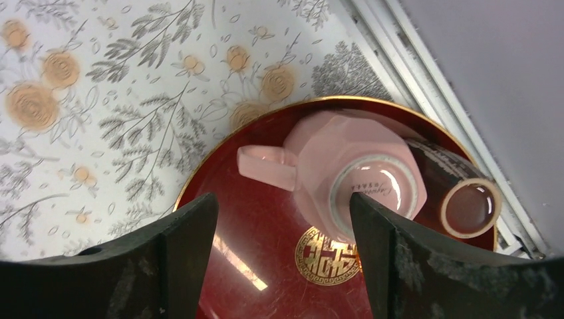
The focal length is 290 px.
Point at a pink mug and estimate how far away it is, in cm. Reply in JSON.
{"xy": [343, 156], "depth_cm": 15.0}
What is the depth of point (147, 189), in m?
0.259
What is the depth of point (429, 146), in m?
0.224
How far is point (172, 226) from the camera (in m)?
0.095
